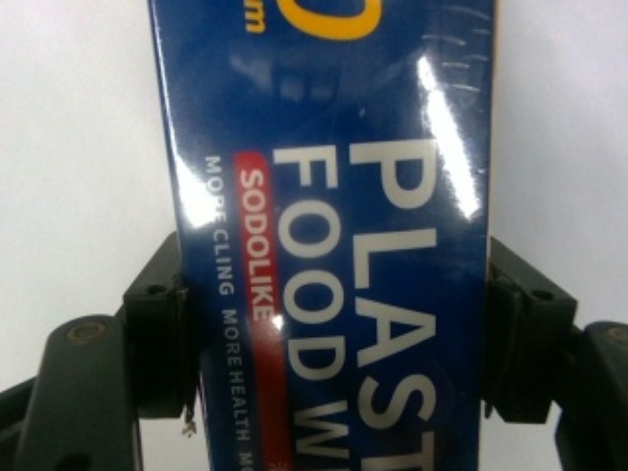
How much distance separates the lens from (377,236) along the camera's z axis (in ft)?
0.242

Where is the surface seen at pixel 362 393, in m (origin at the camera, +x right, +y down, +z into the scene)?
(0.009, 0.029, 0.079)

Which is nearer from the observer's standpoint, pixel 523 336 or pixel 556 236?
pixel 523 336

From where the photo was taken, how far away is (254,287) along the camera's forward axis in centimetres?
7.3

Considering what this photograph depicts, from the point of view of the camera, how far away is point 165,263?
0.262ft

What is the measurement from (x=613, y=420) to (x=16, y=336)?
0.507 feet

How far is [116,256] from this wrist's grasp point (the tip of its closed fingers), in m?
0.067

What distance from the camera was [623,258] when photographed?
0.507 feet

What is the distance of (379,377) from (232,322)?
1.13 inches

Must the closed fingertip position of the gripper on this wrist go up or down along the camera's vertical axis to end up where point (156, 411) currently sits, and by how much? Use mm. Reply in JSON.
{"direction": "down", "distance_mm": 25}

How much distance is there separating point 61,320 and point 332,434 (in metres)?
0.101

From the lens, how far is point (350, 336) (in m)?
0.077

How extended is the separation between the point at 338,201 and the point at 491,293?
0.110 ft

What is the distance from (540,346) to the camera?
0.244 feet

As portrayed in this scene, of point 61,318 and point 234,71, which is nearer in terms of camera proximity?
point 234,71

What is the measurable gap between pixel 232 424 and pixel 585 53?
153mm

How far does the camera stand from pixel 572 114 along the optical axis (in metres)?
0.145

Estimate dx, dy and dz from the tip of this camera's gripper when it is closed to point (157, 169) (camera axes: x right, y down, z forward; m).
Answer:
(-0.050, -0.027, 0.018)

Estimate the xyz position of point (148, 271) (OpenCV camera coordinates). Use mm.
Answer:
(-31, 7, 77)

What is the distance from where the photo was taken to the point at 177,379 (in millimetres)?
72

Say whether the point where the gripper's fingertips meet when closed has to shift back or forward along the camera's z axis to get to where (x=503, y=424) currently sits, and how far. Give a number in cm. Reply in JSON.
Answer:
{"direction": "forward", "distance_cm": 4.1}

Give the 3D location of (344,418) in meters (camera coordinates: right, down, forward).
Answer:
(0.006, 0.034, 0.080)

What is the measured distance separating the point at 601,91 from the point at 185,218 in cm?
14.5

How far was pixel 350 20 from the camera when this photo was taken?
65 millimetres

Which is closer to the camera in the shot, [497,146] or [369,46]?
[369,46]
